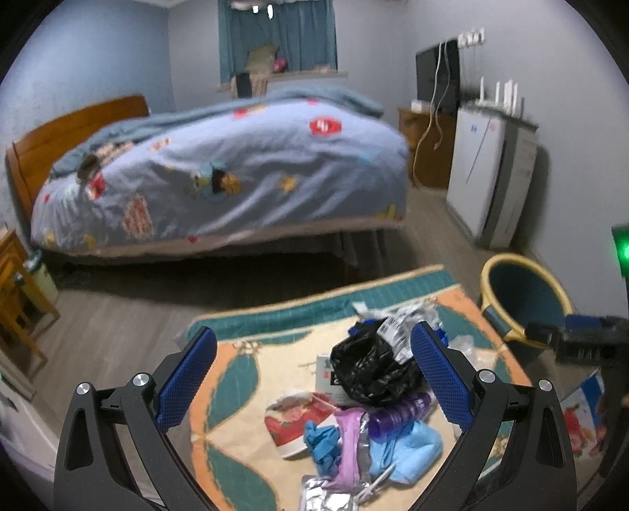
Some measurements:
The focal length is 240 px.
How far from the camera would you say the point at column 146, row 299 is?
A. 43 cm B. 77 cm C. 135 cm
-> B
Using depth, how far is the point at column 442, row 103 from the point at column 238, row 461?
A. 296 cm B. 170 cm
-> B
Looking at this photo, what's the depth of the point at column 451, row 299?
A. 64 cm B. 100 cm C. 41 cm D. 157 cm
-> C
